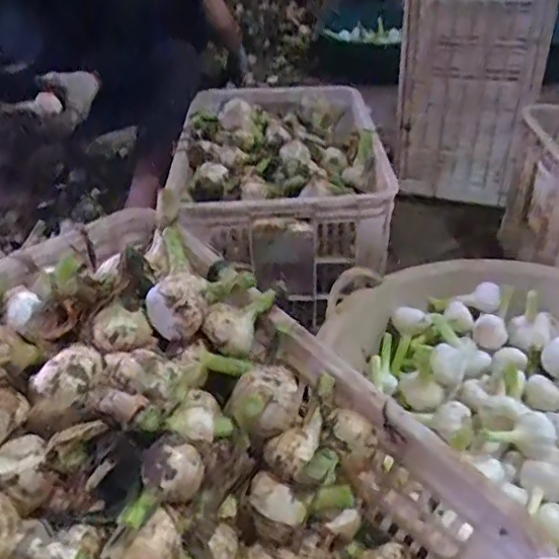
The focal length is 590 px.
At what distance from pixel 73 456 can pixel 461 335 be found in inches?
23.07

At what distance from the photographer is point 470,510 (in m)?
0.468

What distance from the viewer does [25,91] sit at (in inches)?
40.19

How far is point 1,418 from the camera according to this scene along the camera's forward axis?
1.423 ft

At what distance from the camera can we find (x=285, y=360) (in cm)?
54.5

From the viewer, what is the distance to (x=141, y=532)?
40.8 cm

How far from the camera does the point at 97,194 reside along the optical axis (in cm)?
129.8

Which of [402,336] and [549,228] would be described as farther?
[549,228]

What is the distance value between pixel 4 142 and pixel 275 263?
59.0 centimetres

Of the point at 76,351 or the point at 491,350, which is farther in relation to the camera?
the point at 491,350

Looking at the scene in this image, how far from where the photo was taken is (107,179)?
4.203 feet

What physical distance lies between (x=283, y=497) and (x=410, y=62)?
3.221 feet

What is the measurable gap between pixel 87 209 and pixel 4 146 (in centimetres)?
23.6

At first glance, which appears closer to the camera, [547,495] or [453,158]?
[547,495]

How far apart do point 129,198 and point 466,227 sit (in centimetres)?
76.0

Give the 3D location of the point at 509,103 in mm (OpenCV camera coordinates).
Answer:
(406, -309, 1031)

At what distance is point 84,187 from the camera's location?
4.230 feet

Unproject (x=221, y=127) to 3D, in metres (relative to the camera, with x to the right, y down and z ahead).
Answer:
(-0.104, -0.272, 1.047)

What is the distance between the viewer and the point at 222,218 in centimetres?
84.7

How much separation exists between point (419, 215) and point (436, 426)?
0.715 m

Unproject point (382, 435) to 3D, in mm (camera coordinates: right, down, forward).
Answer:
(88, 134, 500)

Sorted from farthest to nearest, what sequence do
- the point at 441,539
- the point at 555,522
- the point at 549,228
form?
the point at 549,228 > the point at 555,522 > the point at 441,539

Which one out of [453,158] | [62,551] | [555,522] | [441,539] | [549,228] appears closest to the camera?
[62,551]
